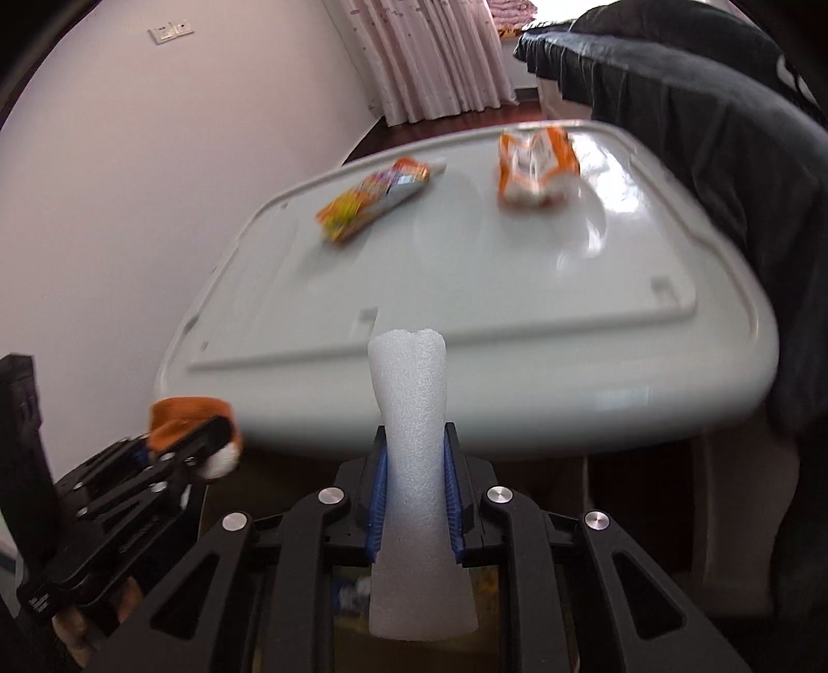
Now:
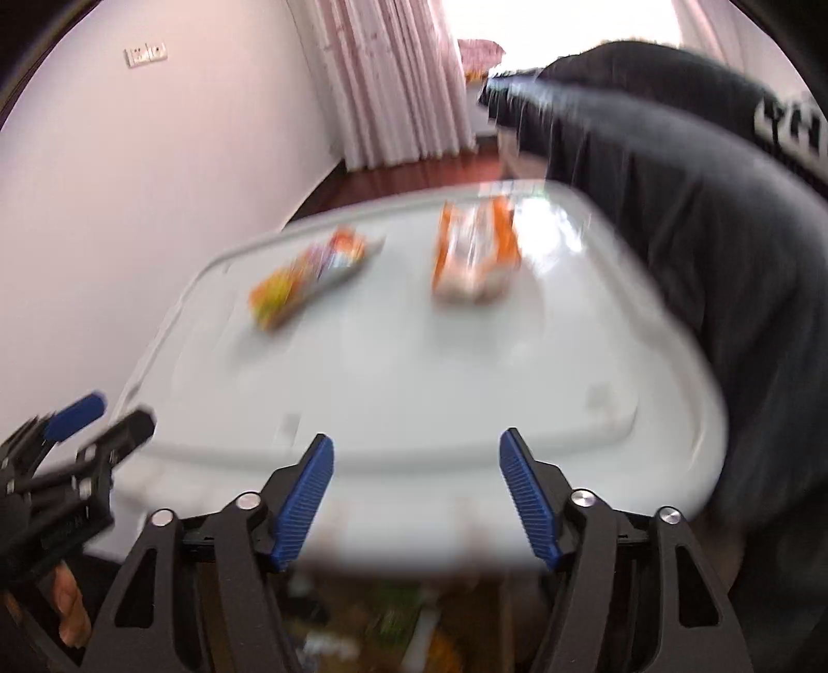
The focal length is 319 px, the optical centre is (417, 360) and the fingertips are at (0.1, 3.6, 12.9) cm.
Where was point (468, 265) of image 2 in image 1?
[531, 175]
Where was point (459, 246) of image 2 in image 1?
[521, 161]
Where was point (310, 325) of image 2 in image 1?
[381, 236]
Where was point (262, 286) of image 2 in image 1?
[329, 206]
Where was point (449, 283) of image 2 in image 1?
[516, 188]
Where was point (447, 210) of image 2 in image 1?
[505, 134]
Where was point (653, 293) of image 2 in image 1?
[699, 212]
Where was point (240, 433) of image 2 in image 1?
[314, 333]
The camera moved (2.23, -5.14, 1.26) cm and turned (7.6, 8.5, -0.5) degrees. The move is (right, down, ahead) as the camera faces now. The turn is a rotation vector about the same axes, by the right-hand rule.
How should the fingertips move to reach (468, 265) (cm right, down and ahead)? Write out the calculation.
In image 1: (531, 175)
Lens distortion: too large to triangulate
Estimated depth ≈ 27.0 cm
Right of the camera ≈ 4.4 cm
Down from the camera ≈ -8.3 cm
Offset = (right, down, depth) - fingertips = (4.4, -8.3, 27.0) - (0.1, 3.6, 12.9) = (4.3, -11.9, 14.1) cm
Would closing now pinch that exact spot? no
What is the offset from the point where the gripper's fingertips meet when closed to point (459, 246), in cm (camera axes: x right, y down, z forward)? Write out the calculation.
In image 1: (521, 161)
Lens distortion: too large to triangulate
Estimated depth ≈ 28.2 cm
Right of the camera ≈ 3.9 cm
Down from the camera ≈ -10.6 cm
Offset = (right, down, depth) - fingertips = (3.9, -10.6, 28.2) - (0.1, 3.6, 12.9) = (3.8, -14.2, 15.3) cm
Would closing now pinch that exact spot? no
